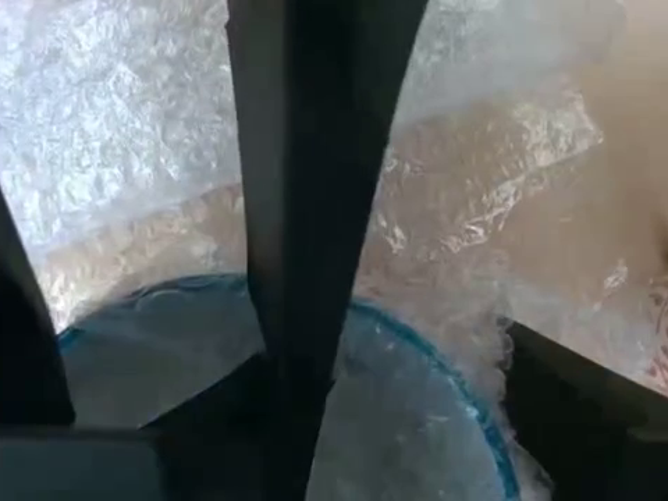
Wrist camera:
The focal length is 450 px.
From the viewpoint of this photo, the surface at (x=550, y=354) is 7.9cm away.
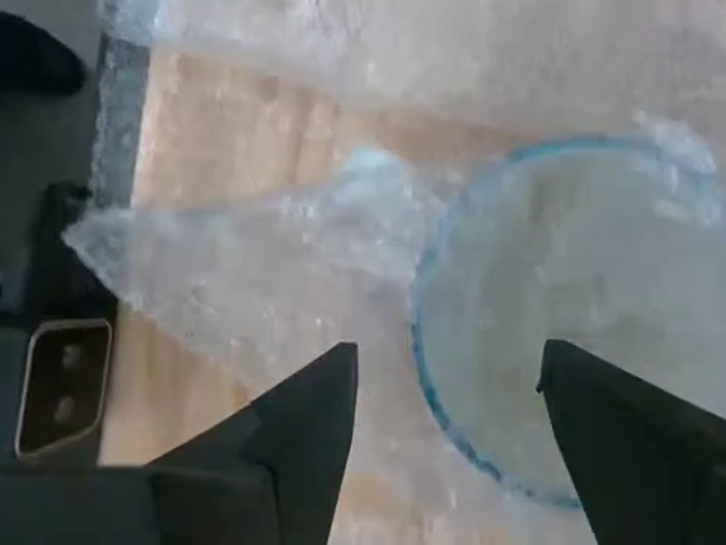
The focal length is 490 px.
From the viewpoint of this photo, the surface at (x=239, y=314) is 22.0cm away.
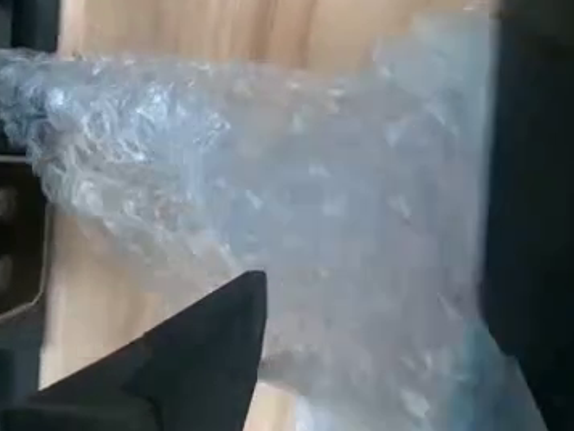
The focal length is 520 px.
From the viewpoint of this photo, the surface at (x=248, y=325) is 9.0cm away.
